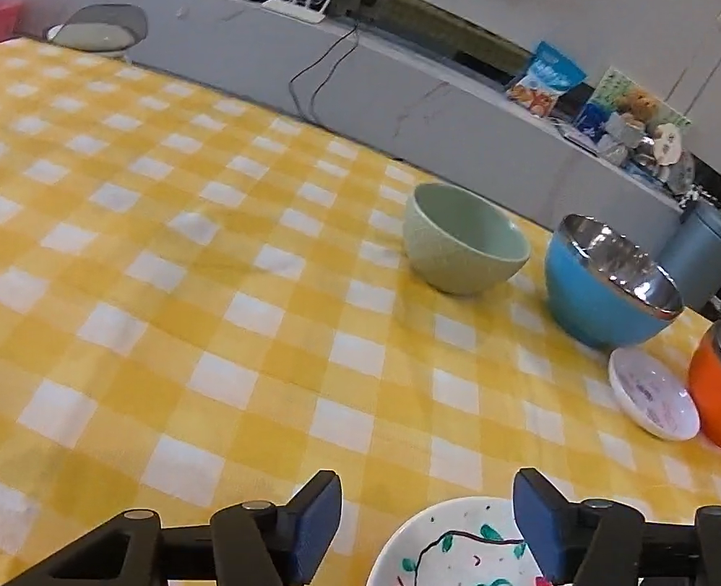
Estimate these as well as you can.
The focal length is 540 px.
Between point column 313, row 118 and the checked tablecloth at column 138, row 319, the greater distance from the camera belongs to point column 313, row 118.
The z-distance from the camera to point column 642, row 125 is 153.2 cm.
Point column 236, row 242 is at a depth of 32.9 cm.
